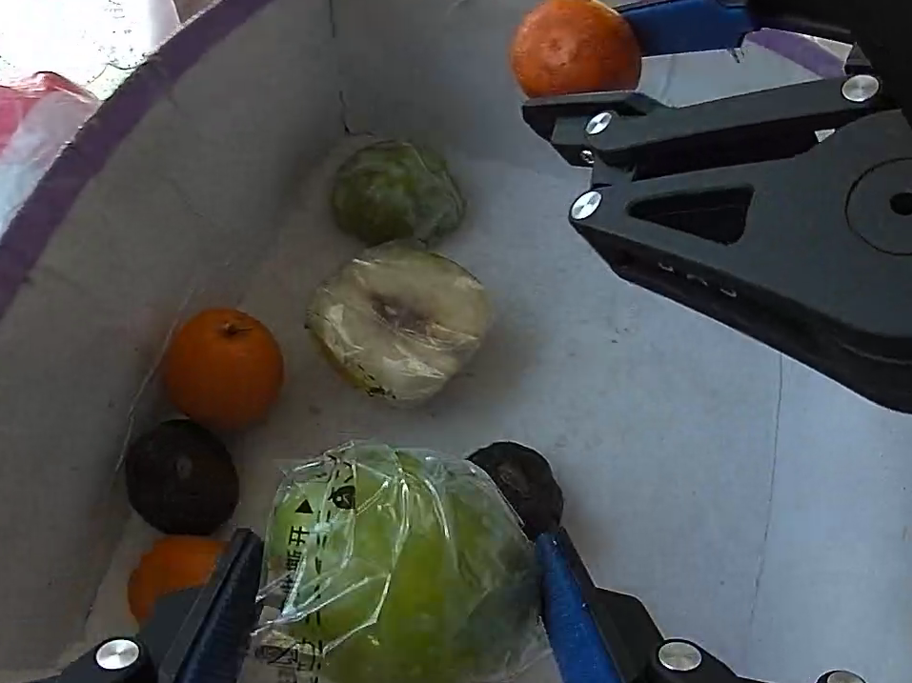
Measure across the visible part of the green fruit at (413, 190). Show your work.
Physical size ≈ 5.5 cm
Edges: (331, 194), (459, 189)
Size in the image = √((459 − 331)² + (194 − 189)²) = 128 px
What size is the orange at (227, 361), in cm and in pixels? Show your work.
Physical size ≈ 4.2 cm
Edges: (194, 420), (253, 317)
Size in the image = √((253 − 194)² + (420 − 317)²) = 119 px
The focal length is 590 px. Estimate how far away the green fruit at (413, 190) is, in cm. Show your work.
Depth = focal length × physical size / size in the image = 590 × 5.5 / 128 = 25.4 cm
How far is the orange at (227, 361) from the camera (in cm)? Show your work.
Depth = focal length × physical size / size in the image = 590 × 4.2 / 119 = 20.8 cm
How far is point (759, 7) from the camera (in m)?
0.100
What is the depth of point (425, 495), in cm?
10.2
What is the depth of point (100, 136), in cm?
14.3
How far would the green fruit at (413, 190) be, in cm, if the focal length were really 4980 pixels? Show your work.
Depth = focal length × physical size / size in the image = 4980 × 5.5 / 128 = 214.0 cm
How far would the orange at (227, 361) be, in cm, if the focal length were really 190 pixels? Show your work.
Depth = focal length × physical size / size in the image = 190 × 4.2 / 119 = 6.7 cm
